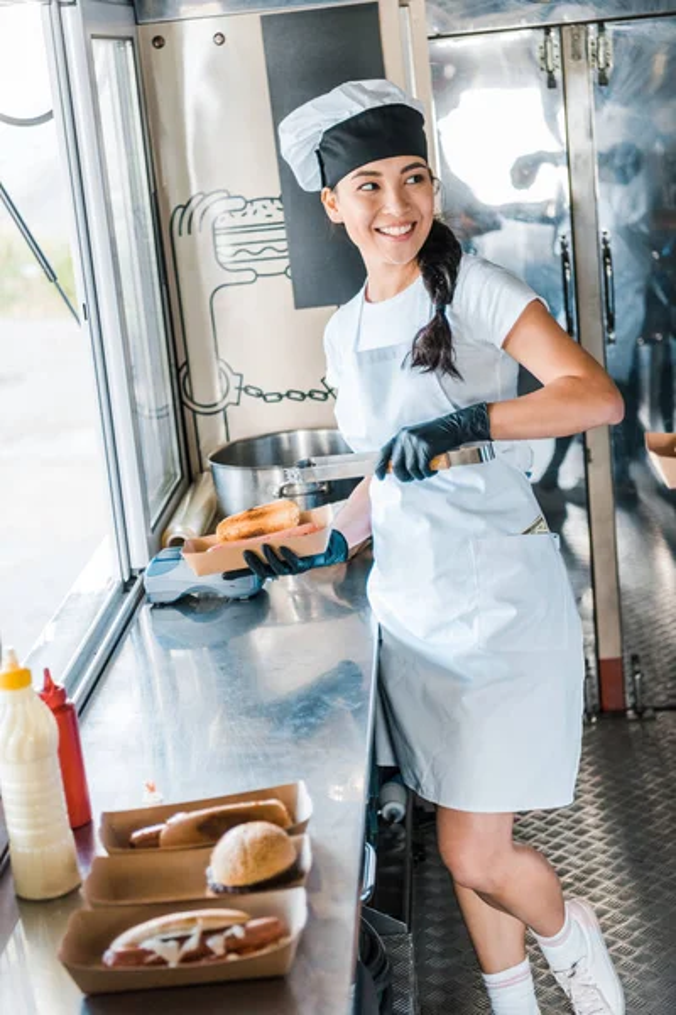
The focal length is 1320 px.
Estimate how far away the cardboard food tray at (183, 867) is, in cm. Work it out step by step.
Opposite edges: (85, 885), (310, 861)
Actual size ≈ 27.1 cm
Size in the image = √((310 − 85)² + (885 − 861)²) = 226 px
Distance = focal length × actual size / size in the image = 1320 × 27.1 / 226 = 158.3 cm
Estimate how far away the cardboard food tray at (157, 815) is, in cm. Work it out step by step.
Opposite edges: (100, 839), (312, 805)
Actual size ≈ 27.6 cm
Size in the image = √((312 − 100)² + (839 − 805)²) = 215 px
Distance = focal length × actual size / size in the image = 1320 × 27.6 / 215 = 169.5 cm
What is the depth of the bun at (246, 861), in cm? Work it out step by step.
Opposite edges: (210, 856), (296, 856)
Actual size ≈ 10.1 cm
Size in the image = 296 − 210 = 86 px
Distance = focal length × actual size / size in the image = 1320 × 10.1 / 86 = 155.0 cm
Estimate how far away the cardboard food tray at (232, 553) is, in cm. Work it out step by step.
Opposite edges: (187, 562), (331, 526)
Actual size ≈ 28.4 cm
Size in the image = √((331 − 187)² + (562 − 526)²) = 148 px
Distance = focal length × actual size / size in the image = 1320 × 28.4 / 148 = 253.3 cm
